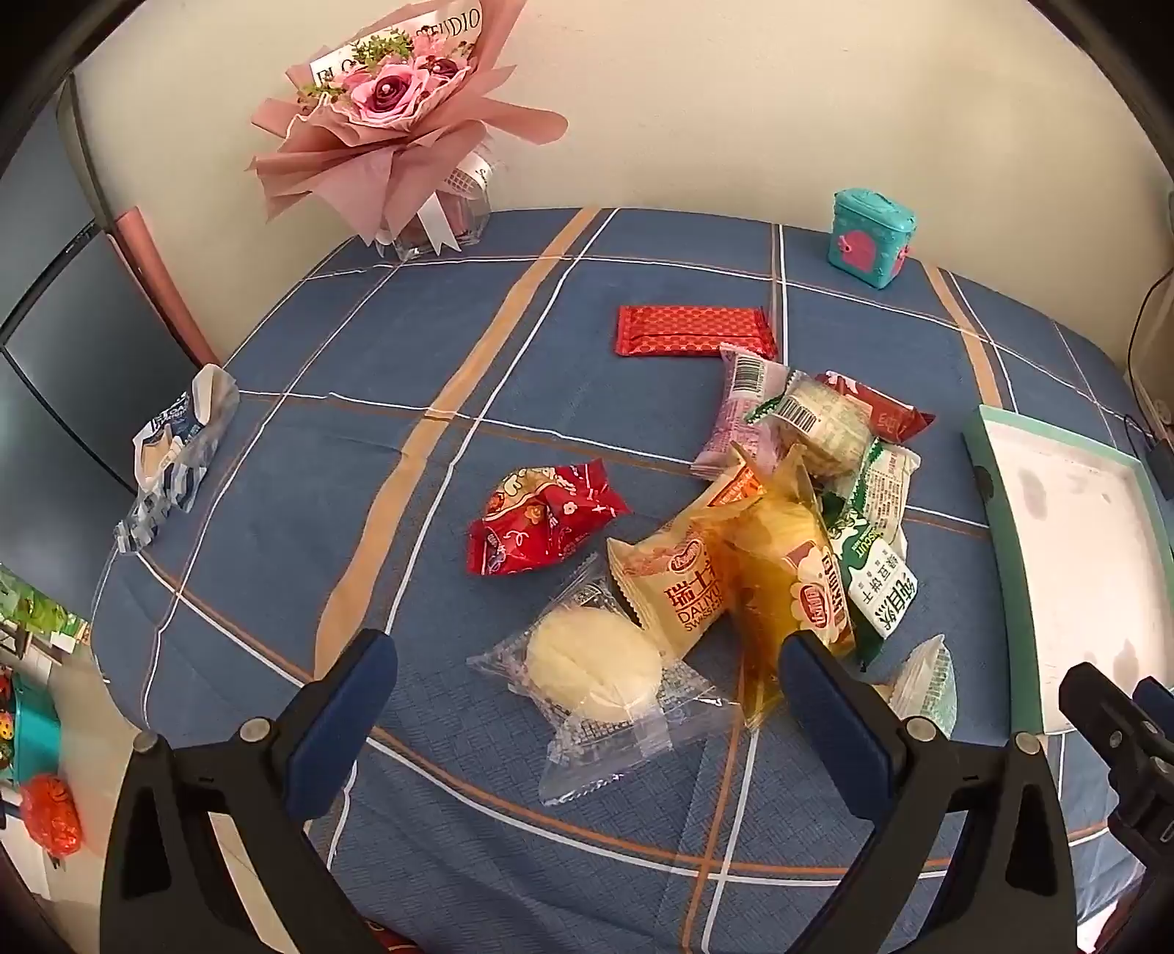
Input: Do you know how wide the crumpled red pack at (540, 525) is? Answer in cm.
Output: 4.9 cm
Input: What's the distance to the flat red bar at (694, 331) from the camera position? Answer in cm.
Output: 31.4 cm
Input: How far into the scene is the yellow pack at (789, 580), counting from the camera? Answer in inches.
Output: 6.3 in
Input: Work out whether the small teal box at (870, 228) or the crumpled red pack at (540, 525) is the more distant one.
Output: the small teal box
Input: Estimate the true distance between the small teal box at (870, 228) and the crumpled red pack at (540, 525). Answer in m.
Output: 0.411 m
